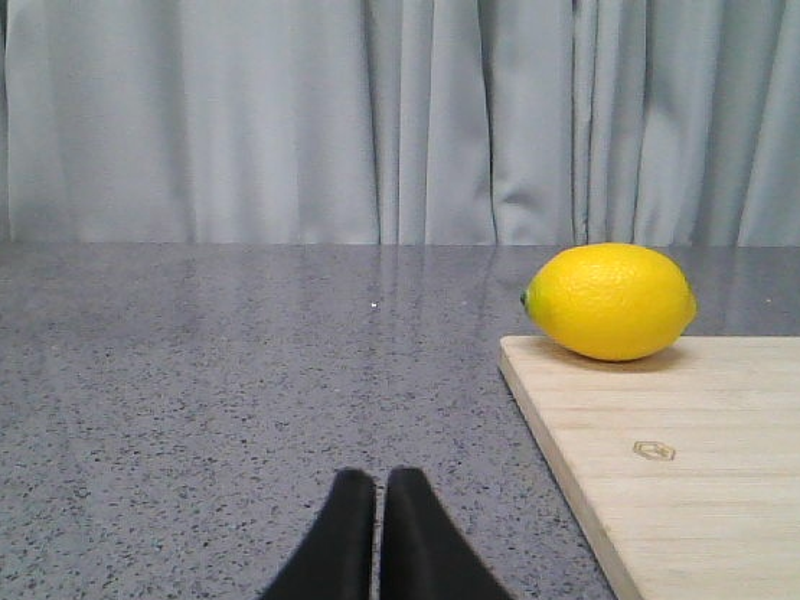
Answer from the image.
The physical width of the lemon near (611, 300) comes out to 64 mm.
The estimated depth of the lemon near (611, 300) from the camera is 366 mm.
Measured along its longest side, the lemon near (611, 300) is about 91 mm.
